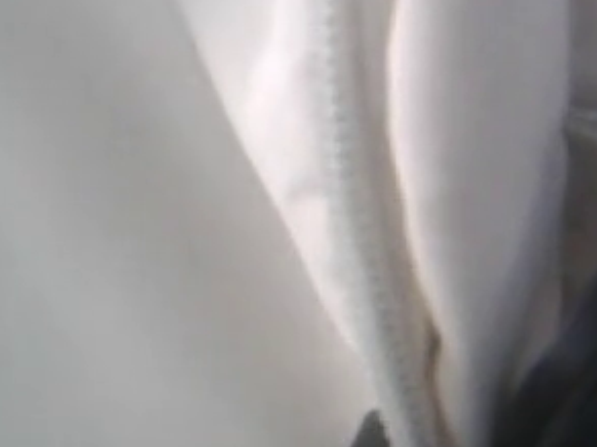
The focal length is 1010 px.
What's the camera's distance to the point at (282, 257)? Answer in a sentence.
The point at (282, 257) appears at a camera distance of 14.3 cm.
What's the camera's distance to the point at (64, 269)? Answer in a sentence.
The point at (64, 269) appears at a camera distance of 15.1 cm.
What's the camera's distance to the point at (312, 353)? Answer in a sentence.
The point at (312, 353) appears at a camera distance of 14.4 cm.
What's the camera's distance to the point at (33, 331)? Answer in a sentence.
The point at (33, 331) appears at a camera distance of 15.4 cm.
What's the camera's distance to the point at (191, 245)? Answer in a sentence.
The point at (191, 245) appears at a camera distance of 14.6 cm.
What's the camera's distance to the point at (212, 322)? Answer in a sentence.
The point at (212, 322) appears at a camera distance of 14.7 cm.
